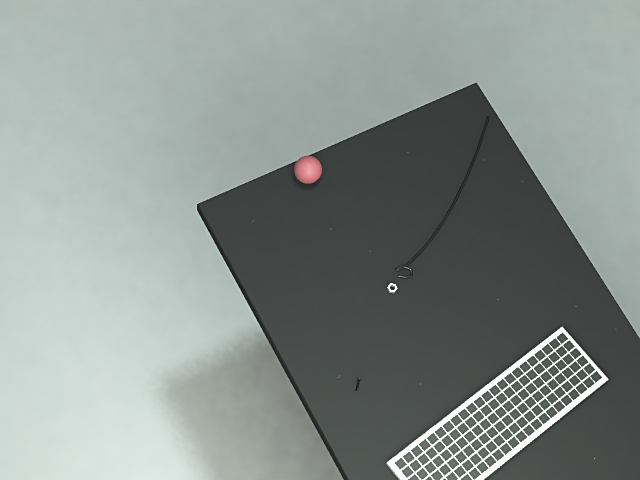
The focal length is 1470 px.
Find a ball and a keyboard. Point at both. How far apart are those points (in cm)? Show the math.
Ball: at (307, 169), depth ≈ 279.9 cm
Keyboard: at (503, 414), depth ≈ 267.8 cm
Difference across the image ≈ 57.8 cm
Depth difference = 279.9 - 267.8 = 12.1 cm
Total distance = sqrt(difference across the image^2 + depth difference^2) = sqrt(57.8^2 + 12.1^2) = 59.1 cm
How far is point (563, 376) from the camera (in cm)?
272.0
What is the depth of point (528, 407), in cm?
269.1
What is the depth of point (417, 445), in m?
2.638
